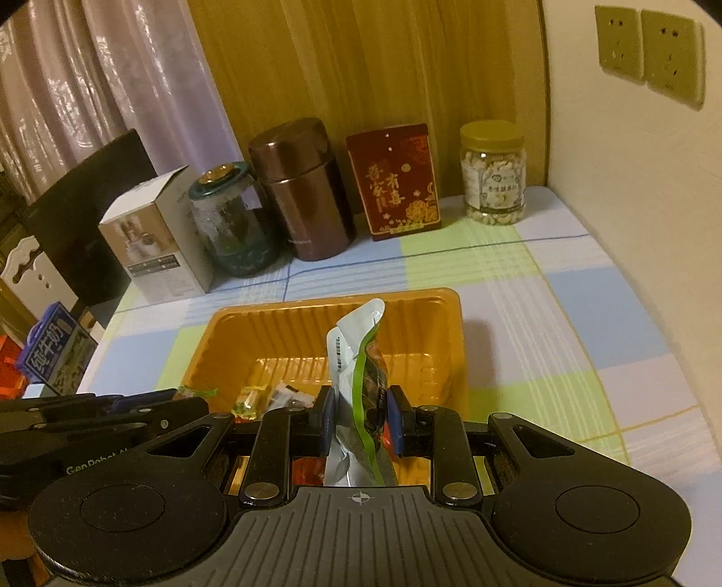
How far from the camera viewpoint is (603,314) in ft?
1.048

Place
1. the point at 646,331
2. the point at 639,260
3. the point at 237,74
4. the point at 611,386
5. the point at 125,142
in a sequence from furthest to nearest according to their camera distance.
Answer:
the point at 125,142, the point at 237,74, the point at 639,260, the point at 646,331, the point at 611,386

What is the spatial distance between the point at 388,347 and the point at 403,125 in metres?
0.269

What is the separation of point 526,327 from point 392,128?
0.934ft

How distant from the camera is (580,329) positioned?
317 millimetres

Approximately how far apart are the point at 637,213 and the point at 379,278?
0.354m

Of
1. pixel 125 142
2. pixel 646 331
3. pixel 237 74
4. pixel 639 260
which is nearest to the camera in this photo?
pixel 646 331

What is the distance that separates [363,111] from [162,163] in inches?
49.75

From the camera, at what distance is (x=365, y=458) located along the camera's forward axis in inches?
4.79

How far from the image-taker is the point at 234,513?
52 mm

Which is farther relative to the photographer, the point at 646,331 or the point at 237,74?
the point at 237,74

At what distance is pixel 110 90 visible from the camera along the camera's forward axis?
903mm

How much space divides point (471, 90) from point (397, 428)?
511mm

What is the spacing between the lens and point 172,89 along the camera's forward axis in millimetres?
991

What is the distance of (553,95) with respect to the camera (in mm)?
397

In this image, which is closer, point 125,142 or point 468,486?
point 468,486

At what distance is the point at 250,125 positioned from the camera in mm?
444

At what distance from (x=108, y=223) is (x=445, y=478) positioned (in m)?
0.553

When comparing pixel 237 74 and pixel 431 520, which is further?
pixel 237 74

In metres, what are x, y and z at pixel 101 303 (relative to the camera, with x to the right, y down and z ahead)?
(-0.770, -0.025, 0.783)

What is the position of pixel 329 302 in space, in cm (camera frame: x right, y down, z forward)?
(-3.2, -0.9, 33.7)

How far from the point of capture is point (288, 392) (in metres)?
0.326

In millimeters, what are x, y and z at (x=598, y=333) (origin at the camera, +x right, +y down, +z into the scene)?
(261, 24, 306)
